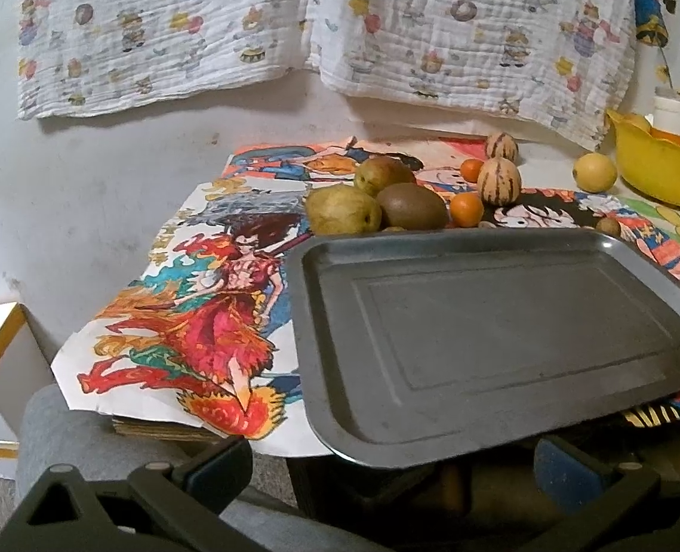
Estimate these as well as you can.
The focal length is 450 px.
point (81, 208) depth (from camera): 27.9 inches
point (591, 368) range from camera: 9.2 inches
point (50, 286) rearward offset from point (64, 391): 23.2 inches
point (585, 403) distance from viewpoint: 7.6 inches
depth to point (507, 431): 7.2 inches
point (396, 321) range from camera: 10.9 inches
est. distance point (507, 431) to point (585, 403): 2.0 inches
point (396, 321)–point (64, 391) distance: 8.1 inches
